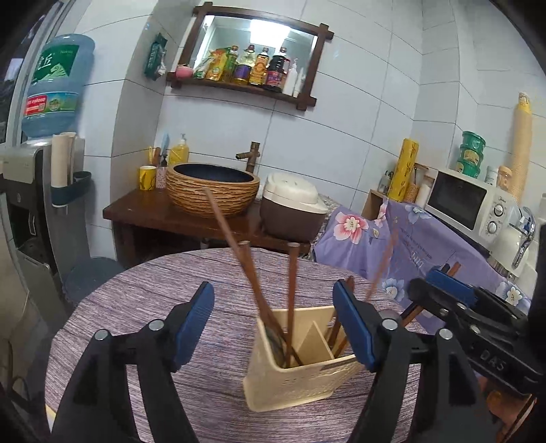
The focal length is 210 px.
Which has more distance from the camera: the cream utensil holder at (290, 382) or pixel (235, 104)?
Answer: Pixel (235, 104)
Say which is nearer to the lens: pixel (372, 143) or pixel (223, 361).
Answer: Pixel (223, 361)
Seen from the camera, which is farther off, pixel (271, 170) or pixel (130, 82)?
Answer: Pixel (271, 170)
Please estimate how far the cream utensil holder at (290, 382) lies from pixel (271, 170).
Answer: Roughly 103.5 cm
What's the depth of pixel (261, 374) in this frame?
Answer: Roughly 16.7 cm
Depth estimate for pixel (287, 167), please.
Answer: Roughly 109.0 cm
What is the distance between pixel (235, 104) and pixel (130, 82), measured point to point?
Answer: Roughly 54.5 cm
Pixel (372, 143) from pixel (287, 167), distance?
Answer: Roughly 54.9 cm
